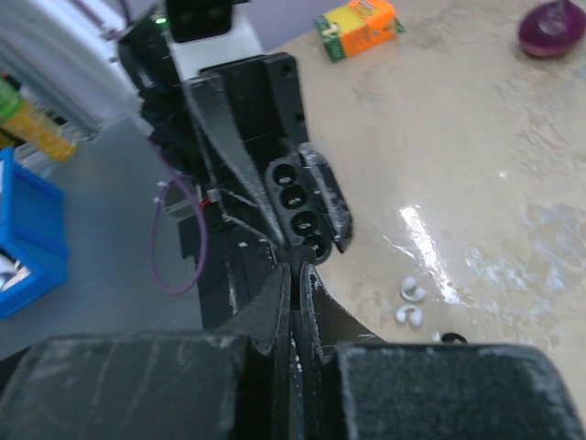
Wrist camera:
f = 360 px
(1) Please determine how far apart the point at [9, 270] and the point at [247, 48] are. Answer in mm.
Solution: about 561 mm
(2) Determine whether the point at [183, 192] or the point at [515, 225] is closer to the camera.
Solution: the point at [515, 225]
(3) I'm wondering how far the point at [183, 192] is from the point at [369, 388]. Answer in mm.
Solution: about 570 mm
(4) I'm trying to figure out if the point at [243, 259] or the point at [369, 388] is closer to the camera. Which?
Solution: the point at [369, 388]
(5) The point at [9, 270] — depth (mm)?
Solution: about 560 mm
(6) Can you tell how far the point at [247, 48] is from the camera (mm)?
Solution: about 243 mm
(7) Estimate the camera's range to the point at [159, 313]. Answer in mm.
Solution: about 483 mm
